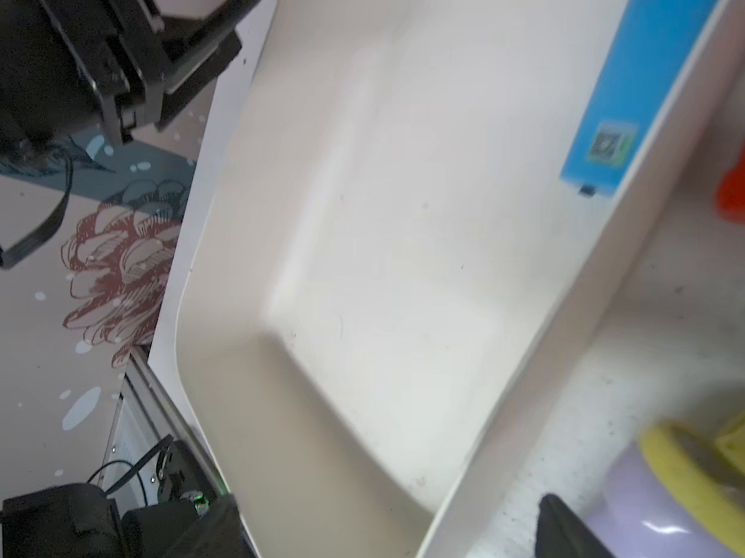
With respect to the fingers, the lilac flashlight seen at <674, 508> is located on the right.
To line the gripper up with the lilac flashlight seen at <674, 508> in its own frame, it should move 0.09m right and 0.03m down.
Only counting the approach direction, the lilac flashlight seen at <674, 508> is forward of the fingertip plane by 0.02m.
